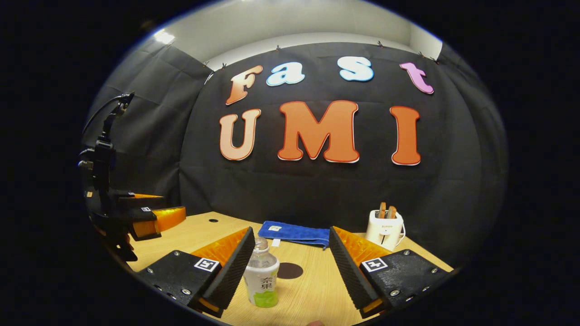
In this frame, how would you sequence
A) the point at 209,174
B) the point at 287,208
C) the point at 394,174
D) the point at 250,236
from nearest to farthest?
1. the point at 250,236
2. the point at 394,174
3. the point at 287,208
4. the point at 209,174

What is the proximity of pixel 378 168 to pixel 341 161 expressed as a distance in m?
0.150

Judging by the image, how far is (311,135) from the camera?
1.891 ft

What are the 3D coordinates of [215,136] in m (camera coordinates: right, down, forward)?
(-0.456, -0.206, 0.776)

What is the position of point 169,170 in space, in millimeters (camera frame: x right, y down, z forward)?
(-819, 24, 714)

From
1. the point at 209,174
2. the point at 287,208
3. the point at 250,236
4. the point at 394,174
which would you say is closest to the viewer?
the point at 250,236

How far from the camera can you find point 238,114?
2.402 ft

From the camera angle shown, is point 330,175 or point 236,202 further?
point 236,202

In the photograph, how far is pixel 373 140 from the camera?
49.3 cm

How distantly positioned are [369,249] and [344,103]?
61.5cm

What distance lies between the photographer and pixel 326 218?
558 millimetres

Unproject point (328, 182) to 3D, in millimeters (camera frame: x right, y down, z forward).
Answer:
(148, 71, 555)

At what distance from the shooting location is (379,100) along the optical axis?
1.583 ft

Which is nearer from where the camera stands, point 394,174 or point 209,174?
point 394,174

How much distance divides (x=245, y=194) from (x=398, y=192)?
0.689 meters

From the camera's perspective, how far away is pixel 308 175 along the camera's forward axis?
58.2 centimetres

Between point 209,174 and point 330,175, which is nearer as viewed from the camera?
point 330,175

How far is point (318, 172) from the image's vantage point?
568 millimetres

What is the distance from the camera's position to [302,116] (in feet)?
1.948

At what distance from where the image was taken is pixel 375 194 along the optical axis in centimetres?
48.7

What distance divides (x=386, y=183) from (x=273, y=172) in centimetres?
47.9

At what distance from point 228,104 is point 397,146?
94.4cm

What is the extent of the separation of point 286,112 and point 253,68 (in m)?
0.566
